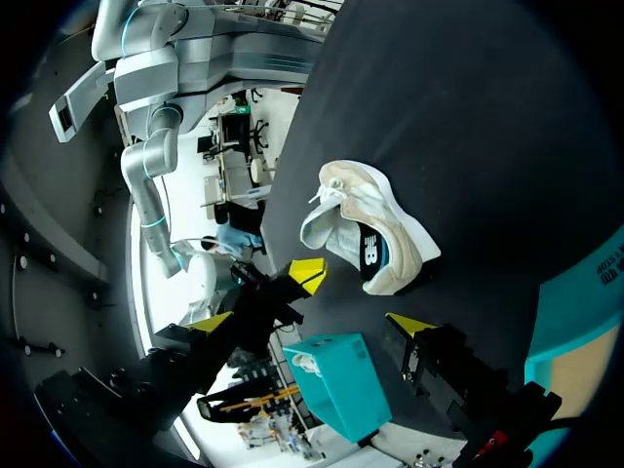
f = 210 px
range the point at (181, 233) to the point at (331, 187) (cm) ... 363.9
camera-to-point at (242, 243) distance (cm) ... 248.9
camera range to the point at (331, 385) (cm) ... 38.9
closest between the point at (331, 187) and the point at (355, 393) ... point at (331, 187)
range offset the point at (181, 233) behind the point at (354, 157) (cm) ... 275.2
